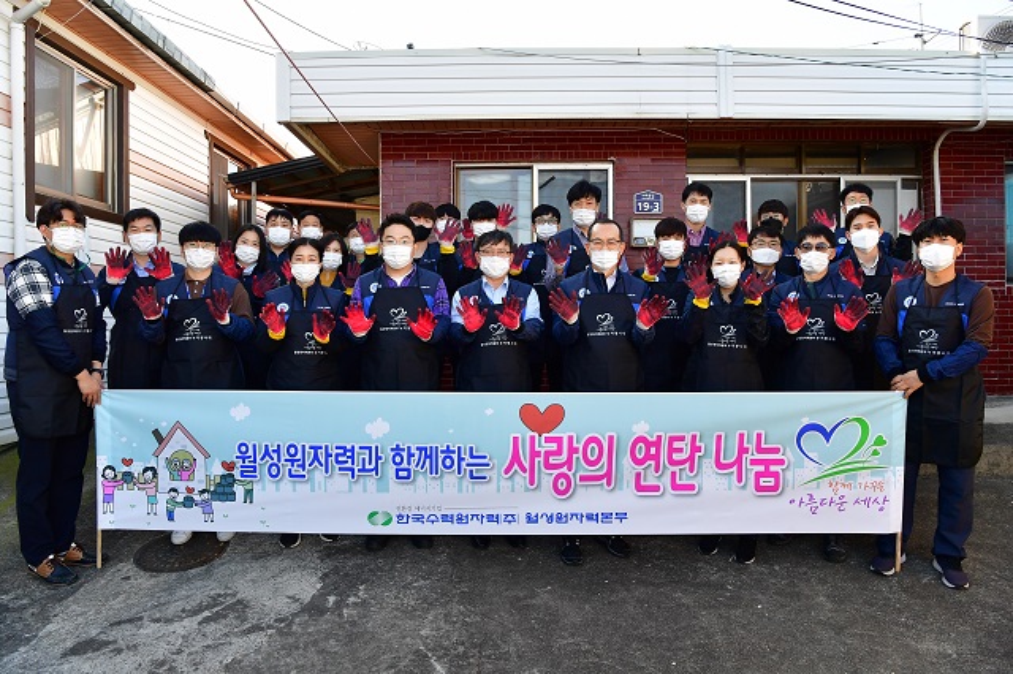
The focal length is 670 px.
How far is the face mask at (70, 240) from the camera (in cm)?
322.0
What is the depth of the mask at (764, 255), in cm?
387.0
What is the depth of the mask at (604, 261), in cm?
338.0
